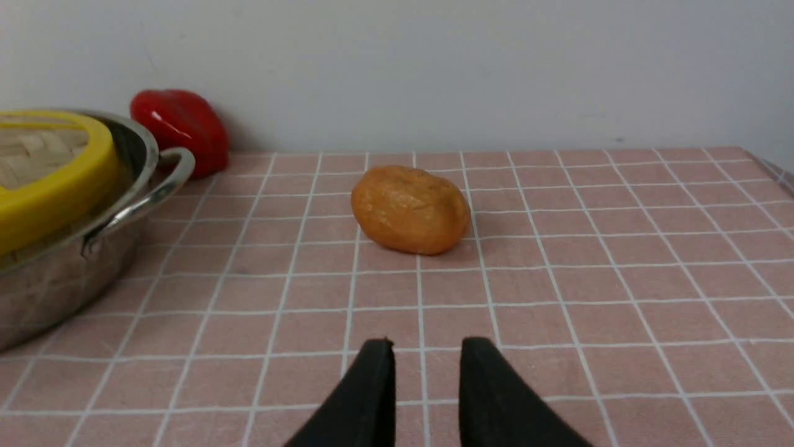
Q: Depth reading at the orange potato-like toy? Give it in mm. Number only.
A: 406
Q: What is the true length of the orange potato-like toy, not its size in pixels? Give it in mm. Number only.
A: 93
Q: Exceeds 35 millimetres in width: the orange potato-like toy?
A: Yes
